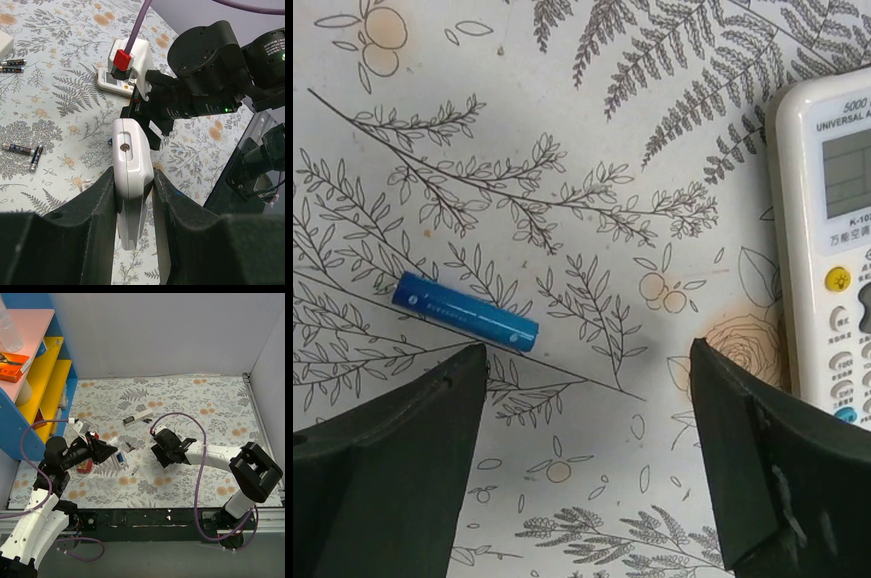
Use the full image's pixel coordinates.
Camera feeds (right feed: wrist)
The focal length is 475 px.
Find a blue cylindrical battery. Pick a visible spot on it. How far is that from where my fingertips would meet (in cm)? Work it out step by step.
Where the fingertips would meet: at (587, 354), depth ≈ 14.9 cm
Blue cylindrical battery: at (465, 312), depth ≈ 14.4 cm
Ahead = object depth - fingertip depth = 14.4 - 14.9 = -0.5 cm
Right of the fingertips ≈ -3.7 cm
Down from the fingertips ≈ -1.4 cm
Total distance = √(ahead² + right² + down²) = √((-0.5)² + (-3.7)² + (-1.4)²) = 4.0 cm
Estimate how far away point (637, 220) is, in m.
0.150
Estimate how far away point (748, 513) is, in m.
0.094
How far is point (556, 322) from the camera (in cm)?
15.5
